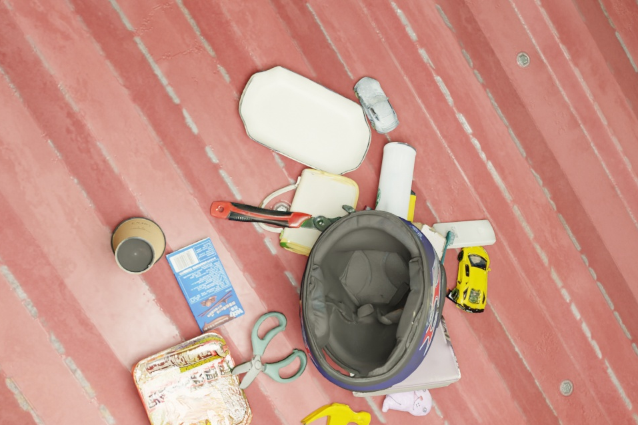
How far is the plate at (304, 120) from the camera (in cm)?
119.3
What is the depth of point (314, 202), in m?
1.14
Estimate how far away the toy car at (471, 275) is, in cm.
127.7
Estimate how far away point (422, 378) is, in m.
1.14
